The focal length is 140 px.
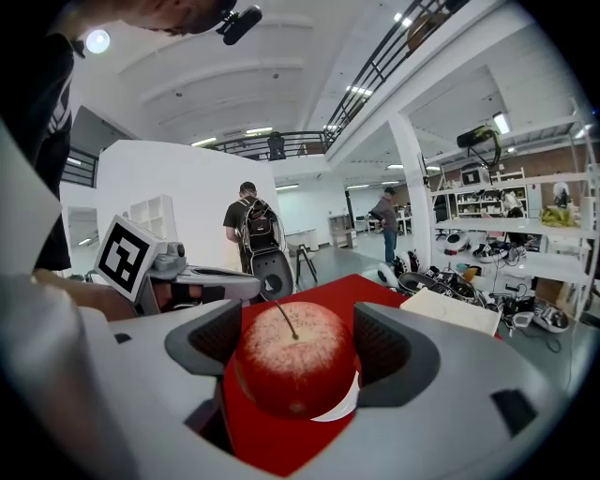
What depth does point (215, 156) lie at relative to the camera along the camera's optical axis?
187.3 centimetres

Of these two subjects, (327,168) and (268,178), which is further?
(327,168)

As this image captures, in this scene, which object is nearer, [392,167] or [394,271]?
[394,271]

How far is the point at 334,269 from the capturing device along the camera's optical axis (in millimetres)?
2883

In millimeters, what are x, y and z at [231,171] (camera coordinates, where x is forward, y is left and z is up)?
(1955, 1052, 986)

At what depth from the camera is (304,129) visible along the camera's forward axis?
5129mm

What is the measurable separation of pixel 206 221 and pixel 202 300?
2.235 metres

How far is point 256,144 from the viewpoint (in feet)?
12.448

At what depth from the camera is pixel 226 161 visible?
6.314ft

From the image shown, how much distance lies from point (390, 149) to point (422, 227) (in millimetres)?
2813

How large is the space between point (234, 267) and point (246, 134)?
21.154 feet

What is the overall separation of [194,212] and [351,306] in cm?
235.9

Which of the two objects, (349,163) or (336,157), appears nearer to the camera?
(336,157)

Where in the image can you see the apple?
(296,361)

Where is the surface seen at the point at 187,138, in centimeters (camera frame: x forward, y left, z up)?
(474.7, 520.1, 448.5)

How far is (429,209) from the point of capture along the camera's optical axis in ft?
4.856

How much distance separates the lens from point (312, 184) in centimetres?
487.6

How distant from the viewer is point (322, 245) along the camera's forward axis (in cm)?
512.1
